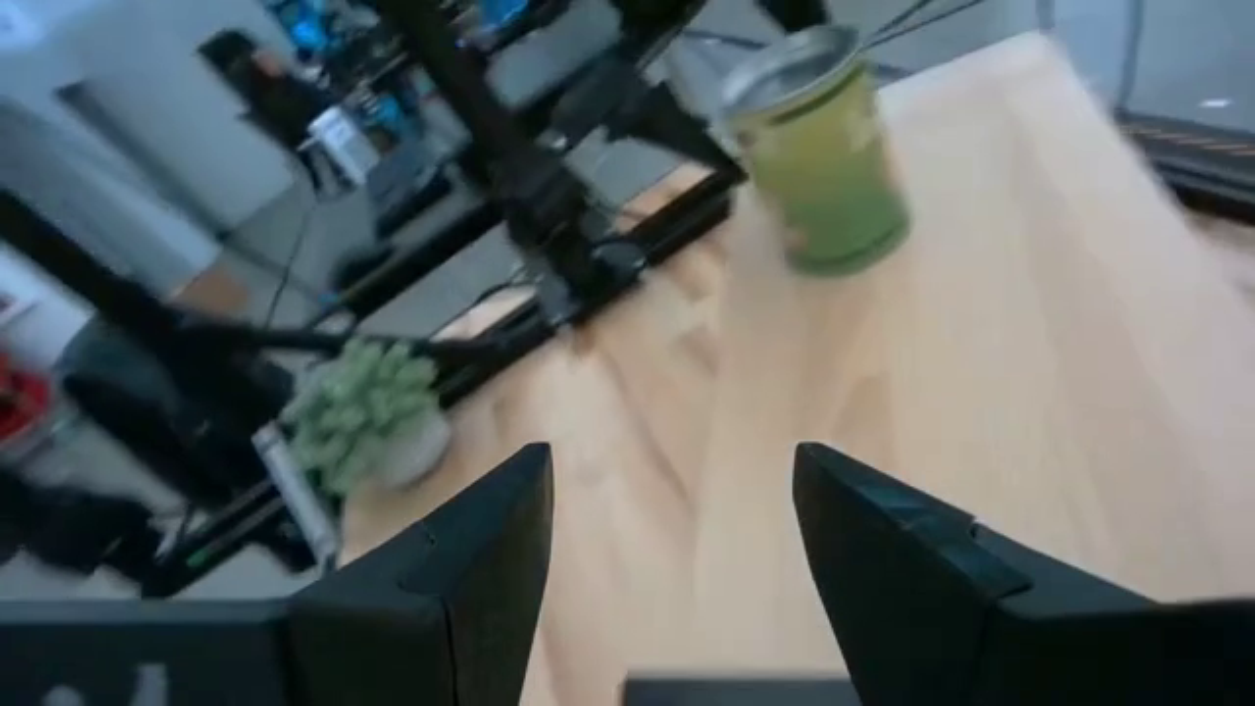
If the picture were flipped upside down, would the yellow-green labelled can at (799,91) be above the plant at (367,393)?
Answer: No
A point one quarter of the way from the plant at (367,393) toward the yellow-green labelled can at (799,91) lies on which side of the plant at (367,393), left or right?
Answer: Right
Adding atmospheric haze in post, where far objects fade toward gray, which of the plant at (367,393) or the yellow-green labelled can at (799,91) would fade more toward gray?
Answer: The plant
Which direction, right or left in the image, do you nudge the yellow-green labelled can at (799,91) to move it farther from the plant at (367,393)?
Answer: Right
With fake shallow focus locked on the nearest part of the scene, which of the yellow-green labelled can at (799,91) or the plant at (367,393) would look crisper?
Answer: The yellow-green labelled can
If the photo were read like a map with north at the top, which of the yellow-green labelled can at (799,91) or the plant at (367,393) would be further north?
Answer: The yellow-green labelled can
